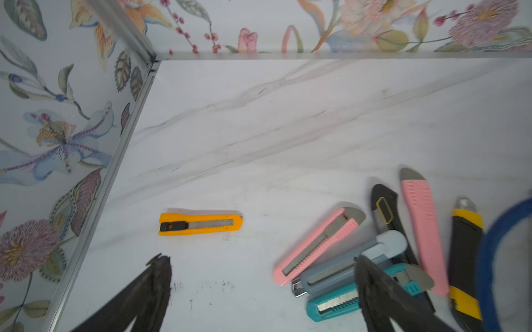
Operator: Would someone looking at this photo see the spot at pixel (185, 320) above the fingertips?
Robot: No.
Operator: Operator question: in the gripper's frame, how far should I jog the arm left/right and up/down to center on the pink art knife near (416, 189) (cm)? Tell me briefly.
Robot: It's 22.7 cm right and 7.1 cm down.
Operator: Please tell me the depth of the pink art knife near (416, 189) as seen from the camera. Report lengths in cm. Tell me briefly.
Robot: The depth is 27.6 cm.
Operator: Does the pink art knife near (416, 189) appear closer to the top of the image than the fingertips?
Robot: Yes.
